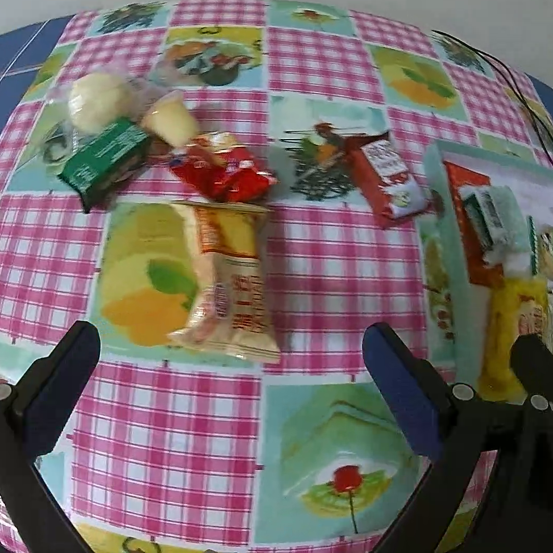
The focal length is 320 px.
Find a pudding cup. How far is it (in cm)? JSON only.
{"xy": [171, 117], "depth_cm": 24.0}
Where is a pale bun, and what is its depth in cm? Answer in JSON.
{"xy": [98, 99], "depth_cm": 23.8}
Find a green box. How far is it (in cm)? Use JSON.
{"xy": [106, 157], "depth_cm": 23.0}
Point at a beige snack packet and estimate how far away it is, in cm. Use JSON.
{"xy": [230, 287], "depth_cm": 17.3}
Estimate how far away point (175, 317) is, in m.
0.207
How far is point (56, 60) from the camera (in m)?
0.335
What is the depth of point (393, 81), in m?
0.299
